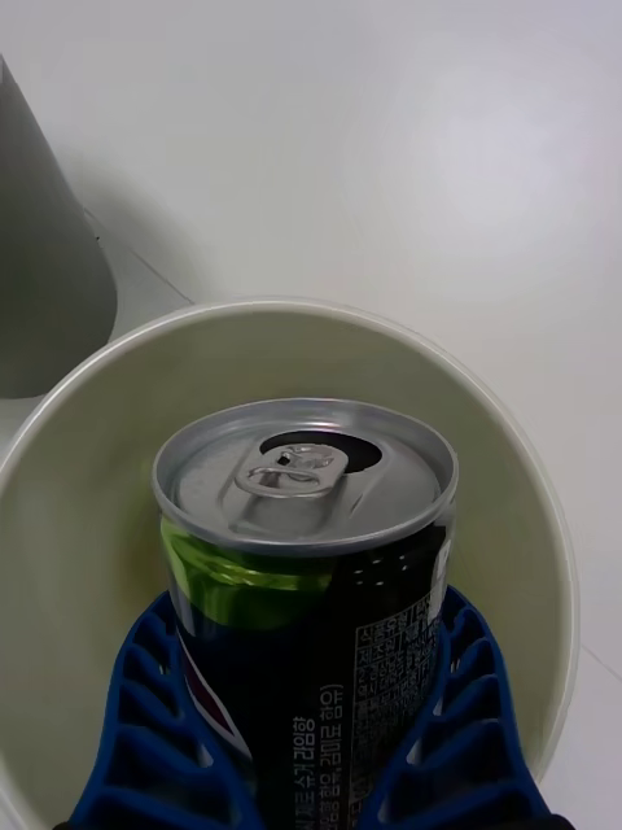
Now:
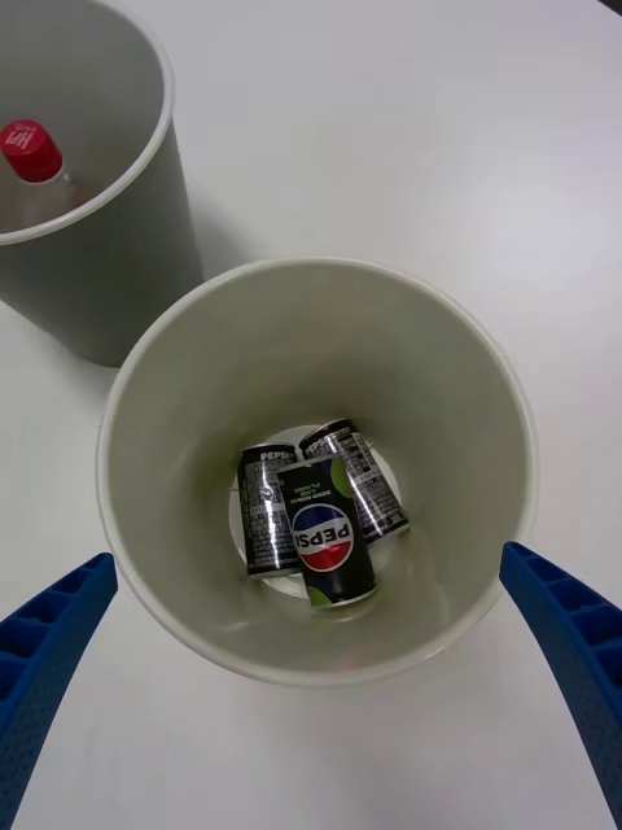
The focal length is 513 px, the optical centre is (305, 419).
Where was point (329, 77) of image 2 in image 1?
out of view
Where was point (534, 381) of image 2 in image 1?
[515, 363]
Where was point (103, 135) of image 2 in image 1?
out of view
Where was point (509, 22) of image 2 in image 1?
out of view
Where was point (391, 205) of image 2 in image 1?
[332, 154]
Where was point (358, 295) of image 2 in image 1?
[307, 341]
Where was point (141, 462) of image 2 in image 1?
[37, 615]
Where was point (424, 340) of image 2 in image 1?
[401, 391]
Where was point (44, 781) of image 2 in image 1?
out of view
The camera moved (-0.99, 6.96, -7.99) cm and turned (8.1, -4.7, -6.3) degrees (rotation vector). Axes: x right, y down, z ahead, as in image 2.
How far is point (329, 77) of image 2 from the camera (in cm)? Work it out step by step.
In image 1: out of view, so can't triangulate
Depth by eye ≈ 61.8 cm
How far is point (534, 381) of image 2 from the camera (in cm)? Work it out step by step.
In image 1: (515, 363)
Lens distortion: small
With the camera's turn undone = (515, 363) rotated by (-8.1, 4.7, 6.3) degrees = (566, 461)
Disparity in y = 461 - 381 = 80 px
Pixels from centre = 461 - 419 = 42 px
Depth = (focal length × move down - pixels from centre × move ahead) / disparity = (513 × 6.96 - 42 × (-7.99)) / 80 = (3570.48 - (-335.58)) / 80 = 3906.06 / 80 = 48.8 cm
